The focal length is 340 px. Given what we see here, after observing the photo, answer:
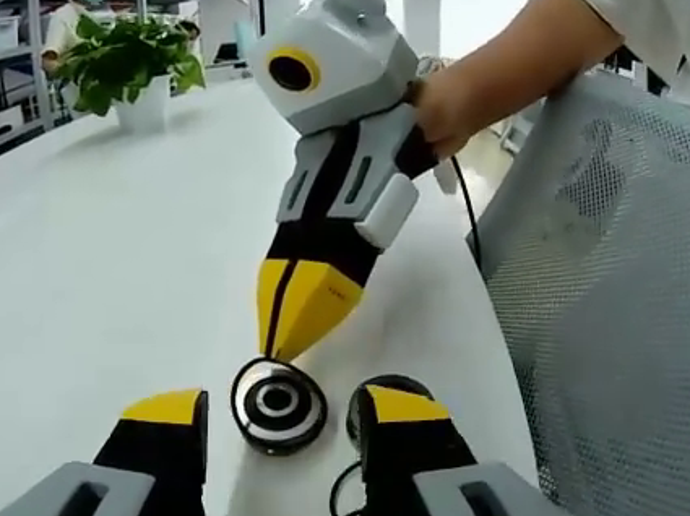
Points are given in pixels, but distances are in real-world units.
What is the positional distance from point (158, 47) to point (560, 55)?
2.379ft

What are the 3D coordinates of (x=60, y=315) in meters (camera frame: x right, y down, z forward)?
(-0.208, 0.048, 0.189)

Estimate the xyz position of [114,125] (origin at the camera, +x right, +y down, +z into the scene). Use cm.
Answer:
(-64.5, -37.2, 75.9)

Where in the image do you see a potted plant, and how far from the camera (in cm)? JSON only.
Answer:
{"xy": [124, 60], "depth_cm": 52.6}

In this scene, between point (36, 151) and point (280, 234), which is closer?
point (280, 234)

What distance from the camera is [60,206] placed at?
0.333m

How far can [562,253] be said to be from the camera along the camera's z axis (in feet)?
0.714

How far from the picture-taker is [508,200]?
283 mm

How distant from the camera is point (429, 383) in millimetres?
182

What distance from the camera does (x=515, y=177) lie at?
28.1 cm

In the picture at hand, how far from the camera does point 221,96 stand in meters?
1.069

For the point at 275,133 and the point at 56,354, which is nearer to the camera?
the point at 56,354

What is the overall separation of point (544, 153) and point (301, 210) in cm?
22.1

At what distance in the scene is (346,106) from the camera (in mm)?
162

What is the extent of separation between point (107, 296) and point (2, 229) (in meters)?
0.276

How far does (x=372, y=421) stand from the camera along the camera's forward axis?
9.1 cm

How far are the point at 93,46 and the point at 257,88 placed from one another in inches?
30.76

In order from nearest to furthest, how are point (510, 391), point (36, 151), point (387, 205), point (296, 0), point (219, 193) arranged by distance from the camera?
point (387, 205)
point (510, 391)
point (219, 193)
point (36, 151)
point (296, 0)
